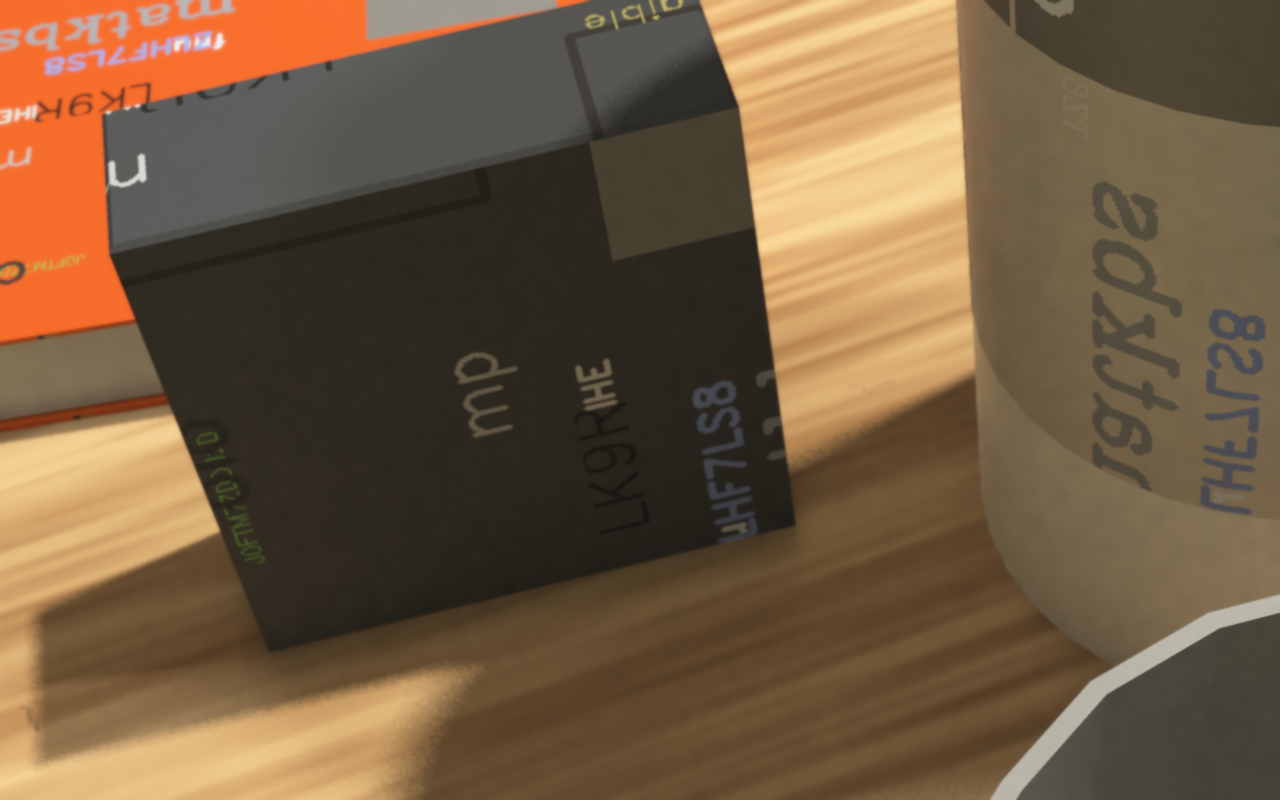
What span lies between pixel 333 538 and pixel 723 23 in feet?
0.507

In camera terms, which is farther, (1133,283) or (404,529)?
(404,529)

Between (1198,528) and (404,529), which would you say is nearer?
(1198,528)

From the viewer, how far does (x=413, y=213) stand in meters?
0.304

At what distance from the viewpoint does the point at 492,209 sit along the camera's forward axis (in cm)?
30.6

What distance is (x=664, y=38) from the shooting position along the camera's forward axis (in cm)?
31.3

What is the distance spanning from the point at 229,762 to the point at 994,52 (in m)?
0.153

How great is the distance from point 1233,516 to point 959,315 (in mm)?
95

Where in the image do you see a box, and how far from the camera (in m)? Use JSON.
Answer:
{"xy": [458, 312], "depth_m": 0.317}

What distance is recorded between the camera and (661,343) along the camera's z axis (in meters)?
0.328

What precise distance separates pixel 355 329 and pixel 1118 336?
100 mm

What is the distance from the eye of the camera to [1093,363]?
29.5 centimetres

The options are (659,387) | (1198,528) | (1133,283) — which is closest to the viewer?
(1133,283)

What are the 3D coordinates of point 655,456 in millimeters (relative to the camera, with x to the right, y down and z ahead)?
(2, 8, 344)

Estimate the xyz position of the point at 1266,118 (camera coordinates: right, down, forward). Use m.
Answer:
(0.067, -0.030, 0.253)

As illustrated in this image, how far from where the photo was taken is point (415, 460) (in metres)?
0.335

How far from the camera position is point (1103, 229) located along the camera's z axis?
27.8 centimetres

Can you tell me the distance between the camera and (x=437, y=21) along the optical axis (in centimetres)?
43.0
